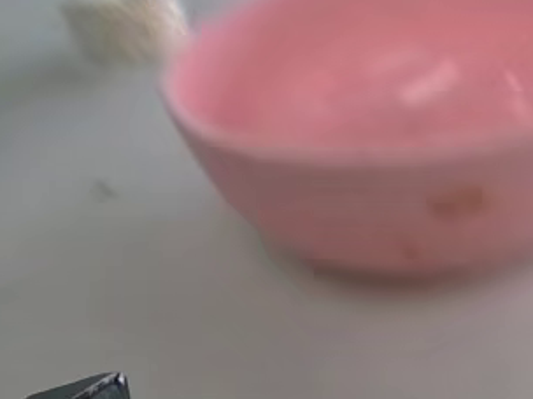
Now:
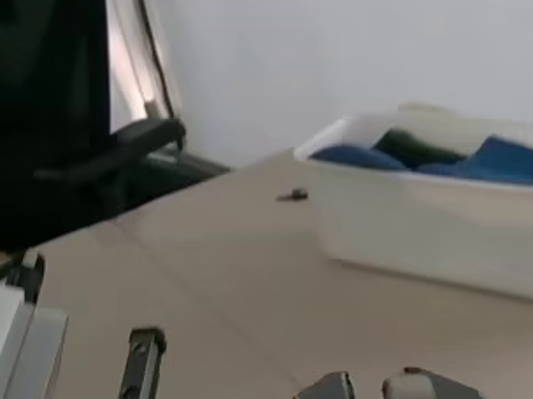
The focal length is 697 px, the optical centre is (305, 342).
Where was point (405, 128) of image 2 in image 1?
out of view
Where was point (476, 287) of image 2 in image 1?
out of view
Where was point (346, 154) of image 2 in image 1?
out of view
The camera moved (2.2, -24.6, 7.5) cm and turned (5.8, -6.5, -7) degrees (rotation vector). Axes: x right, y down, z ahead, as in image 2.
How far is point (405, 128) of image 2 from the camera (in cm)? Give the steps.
In image 1: out of view, so can't triangulate
Estimated depth ~ 52.4 cm
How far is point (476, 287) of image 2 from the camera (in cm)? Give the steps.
In image 1: out of view, so can't triangulate
Estimated depth ~ 46.0 cm
